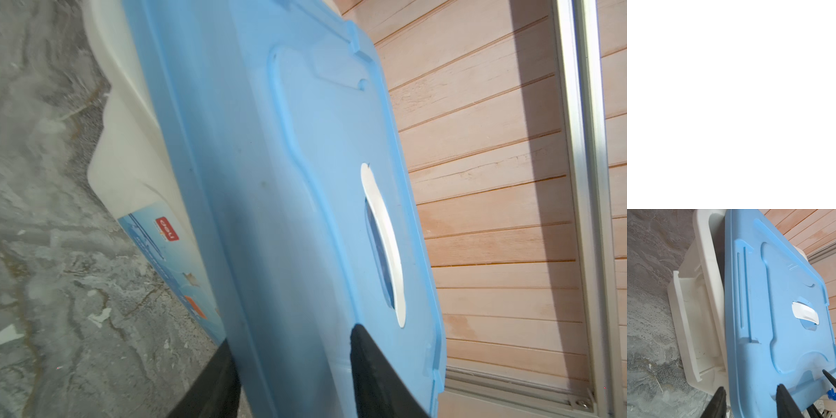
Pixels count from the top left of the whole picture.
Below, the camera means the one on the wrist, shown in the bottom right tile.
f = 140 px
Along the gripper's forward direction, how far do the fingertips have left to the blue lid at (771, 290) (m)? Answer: 0.106 metres
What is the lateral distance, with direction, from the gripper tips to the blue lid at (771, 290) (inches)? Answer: 1.1 inches right
